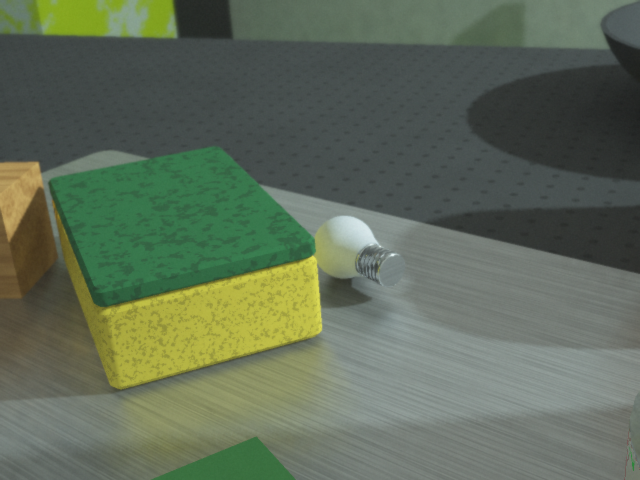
From the look of it, point (138, 205) is 30.1 centimetres from the camera.
Looking through the camera, point (631, 345) is about 26.4 centimetres away.
In terms of distance to the camera, between the sponge near (183, 264) and point (27, 320) the larger belongs to point (27, 320).
